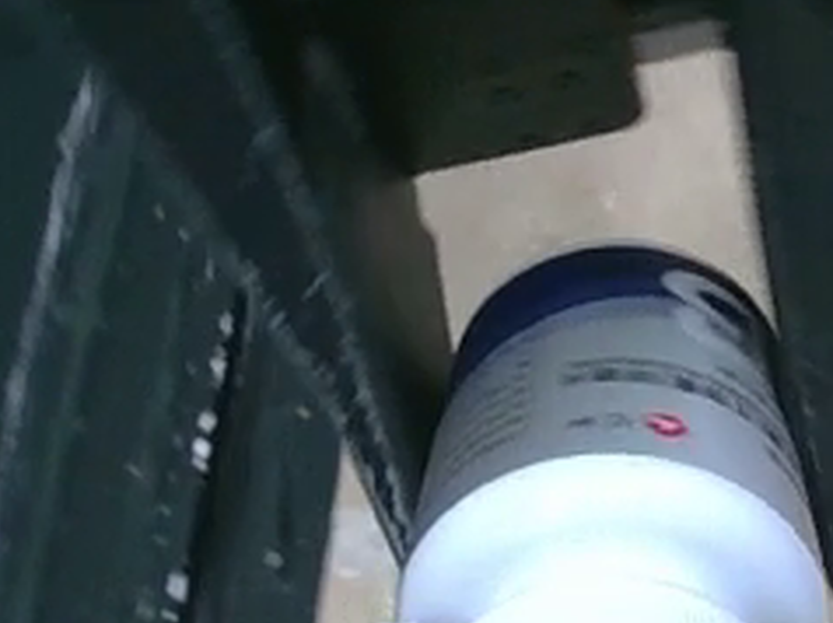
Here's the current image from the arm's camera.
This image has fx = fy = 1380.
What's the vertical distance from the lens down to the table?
35.5 cm
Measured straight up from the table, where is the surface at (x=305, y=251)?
20.8 cm
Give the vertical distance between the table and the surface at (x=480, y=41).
19.4 cm
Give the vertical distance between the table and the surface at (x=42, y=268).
0.0 cm
